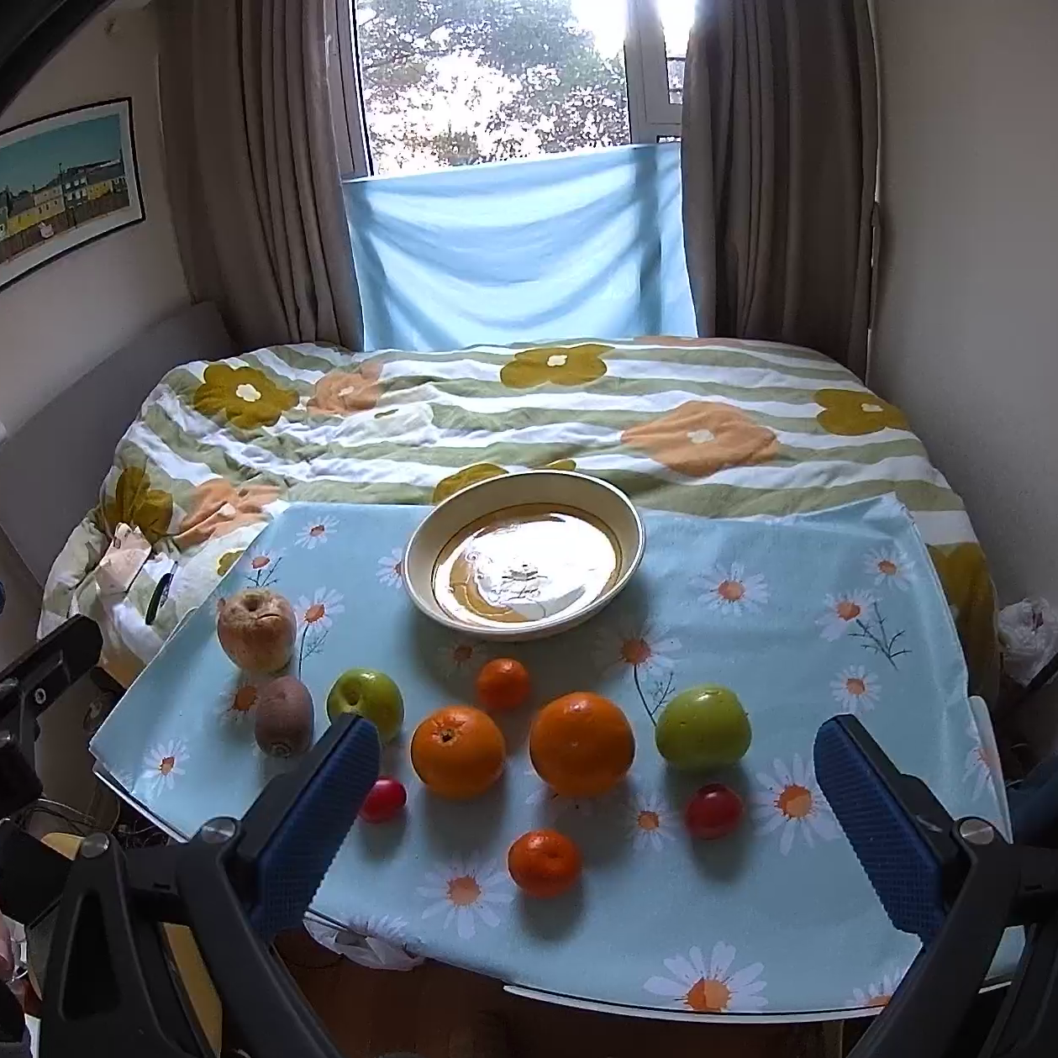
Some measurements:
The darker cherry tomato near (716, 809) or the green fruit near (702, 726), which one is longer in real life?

The green fruit

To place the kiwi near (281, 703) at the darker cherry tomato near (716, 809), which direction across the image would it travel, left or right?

Right

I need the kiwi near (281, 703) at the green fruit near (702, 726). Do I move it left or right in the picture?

Right

